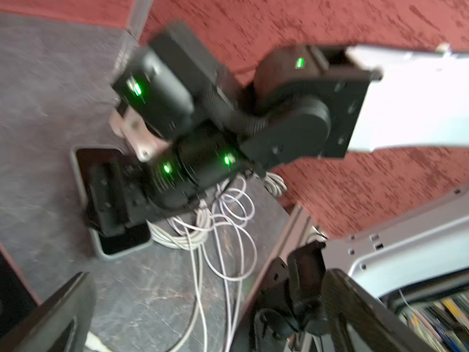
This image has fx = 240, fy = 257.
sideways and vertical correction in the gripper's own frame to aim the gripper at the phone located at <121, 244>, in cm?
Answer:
10.6 cm left / 14.2 cm down
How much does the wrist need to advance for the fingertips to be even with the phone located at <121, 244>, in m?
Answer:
0.145 m
